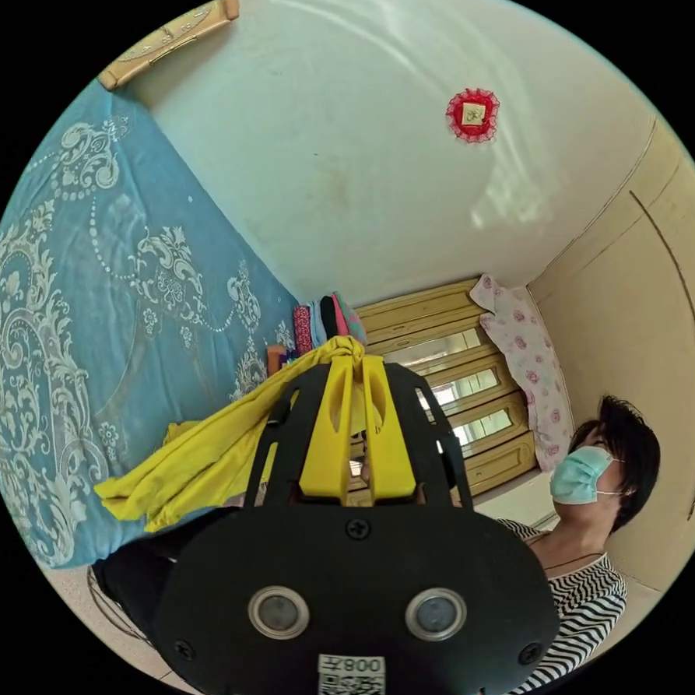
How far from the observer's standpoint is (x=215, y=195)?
2.597 ft

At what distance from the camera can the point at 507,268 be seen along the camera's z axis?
2105mm

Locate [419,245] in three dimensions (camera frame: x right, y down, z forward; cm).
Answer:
(55.6, -80.4, 156.1)

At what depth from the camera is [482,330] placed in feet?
6.646

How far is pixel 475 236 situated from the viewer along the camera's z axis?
153.1cm

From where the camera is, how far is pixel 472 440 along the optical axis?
1.788 meters

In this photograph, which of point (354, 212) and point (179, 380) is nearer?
point (179, 380)

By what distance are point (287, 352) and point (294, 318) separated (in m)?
0.607

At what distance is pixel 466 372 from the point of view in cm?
198.3

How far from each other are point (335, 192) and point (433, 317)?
1562 millimetres

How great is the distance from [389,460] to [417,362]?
214.3 cm

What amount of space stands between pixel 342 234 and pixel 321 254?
209 mm

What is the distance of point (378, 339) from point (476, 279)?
4.354 feet

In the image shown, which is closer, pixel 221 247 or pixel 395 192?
pixel 221 247

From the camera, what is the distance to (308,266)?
151.8cm

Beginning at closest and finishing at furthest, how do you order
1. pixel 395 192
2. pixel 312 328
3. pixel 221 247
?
pixel 221 247 → pixel 395 192 → pixel 312 328

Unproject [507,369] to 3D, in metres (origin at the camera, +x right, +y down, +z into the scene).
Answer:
(1.652, 0.202, 1.896)

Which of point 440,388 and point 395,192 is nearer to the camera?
point 395,192

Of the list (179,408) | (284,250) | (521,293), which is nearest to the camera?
(179,408)

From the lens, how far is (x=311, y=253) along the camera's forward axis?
1.401 meters

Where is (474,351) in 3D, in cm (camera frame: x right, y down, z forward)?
(129.0, 2.4, 200.5)

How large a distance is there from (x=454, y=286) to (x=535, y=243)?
1105 millimetres

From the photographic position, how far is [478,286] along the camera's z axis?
208.1 cm
